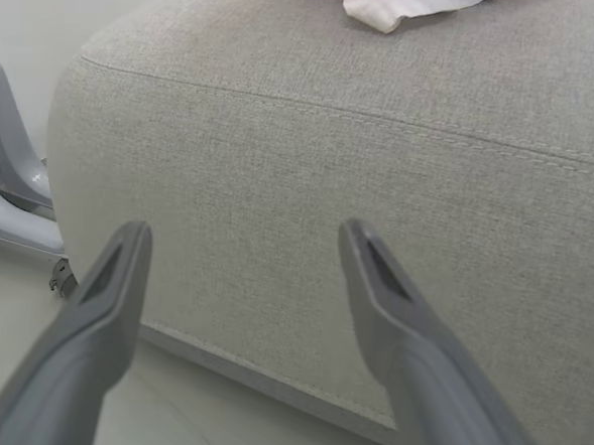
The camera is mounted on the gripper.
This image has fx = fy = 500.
What's the distance to the spot at pixel 388,61 from the camera position?
A: 618 millimetres
B: 283 millimetres
C: 418 millimetres
B
What's the distance to the spot at pixel 195,373 from the camera position?
A: 366 millimetres
B: 757 millimetres
C: 1089 millimetres
D: 526 millimetres
D
What's the distance to the spot at pixel 322,412 from the camera position?
A: 1278 millimetres
B: 728 millimetres
C: 415 millimetres
D: 2244 millimetres
C
What's the distance to the spot at pixel 397,16 from the camera position?
A: 288 millimetres
B: 592 millimetres
A
What's the distance to the spot at pixel 282,248 from the camera position?
A: 304 millimetres
B: 616 millimetres
A
What's the distance to the spot at pixel 76,243 from the camera position?
A: 400 millimetres
B: 776 millimetres
A
What distance separates the spot at pixel 158,55 from the camera?
A: 574 millimetres
B: 178 millimetres
C: 320 millimetres
D: 99 millimetres
C
